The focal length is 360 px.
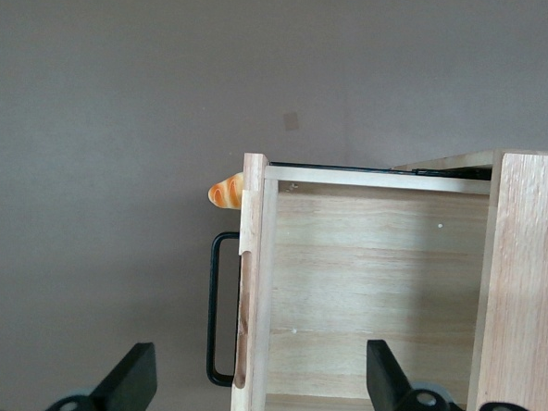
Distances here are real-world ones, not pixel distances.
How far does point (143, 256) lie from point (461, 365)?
522 mm

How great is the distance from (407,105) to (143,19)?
476 mm

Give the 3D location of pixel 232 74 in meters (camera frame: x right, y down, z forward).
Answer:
(-0.070, -0.224, 0.623)

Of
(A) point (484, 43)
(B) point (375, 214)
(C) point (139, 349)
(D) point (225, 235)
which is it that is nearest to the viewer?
(C) point (139, 349)

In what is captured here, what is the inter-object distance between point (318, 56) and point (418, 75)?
0.176m

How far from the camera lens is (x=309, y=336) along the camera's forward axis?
0.431 metres

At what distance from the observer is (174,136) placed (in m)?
0.631

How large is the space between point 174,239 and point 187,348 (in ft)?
0.659

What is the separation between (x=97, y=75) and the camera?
62.9 centimetres

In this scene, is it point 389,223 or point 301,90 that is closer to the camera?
point 389,223

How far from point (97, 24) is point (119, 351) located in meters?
0.574

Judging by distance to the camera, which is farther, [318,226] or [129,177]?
[129,177]

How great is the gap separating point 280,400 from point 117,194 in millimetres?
435

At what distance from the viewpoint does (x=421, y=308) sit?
1.395 feet

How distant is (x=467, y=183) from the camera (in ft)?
1.153

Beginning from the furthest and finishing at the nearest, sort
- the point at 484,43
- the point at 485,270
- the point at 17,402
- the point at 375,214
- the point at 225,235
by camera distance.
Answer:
the point at 17,402, the point at 484,43, the point at 375,214, the point at 225,235, the point at 485,270

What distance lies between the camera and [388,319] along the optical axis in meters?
0.427

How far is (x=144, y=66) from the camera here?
62.6 centimetres

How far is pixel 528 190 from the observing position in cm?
29.6

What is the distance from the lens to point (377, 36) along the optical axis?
61.5 centimetres

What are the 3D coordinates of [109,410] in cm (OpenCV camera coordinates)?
(-5.1, 6.4, 11.1)

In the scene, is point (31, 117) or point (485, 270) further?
point (31, 117)

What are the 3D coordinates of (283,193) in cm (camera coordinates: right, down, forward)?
(1.2, -1.3, 42.0)
